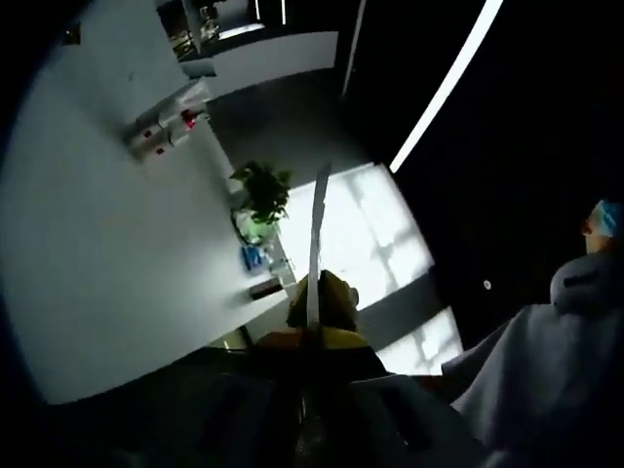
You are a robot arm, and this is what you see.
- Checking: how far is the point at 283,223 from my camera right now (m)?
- 2.62 meters from the camera.
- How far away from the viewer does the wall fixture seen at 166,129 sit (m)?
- Looks like 0.27 meters.
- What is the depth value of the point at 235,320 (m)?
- About 0.50 meters from the camera.
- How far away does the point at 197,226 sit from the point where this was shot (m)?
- 0.51 meters or so.
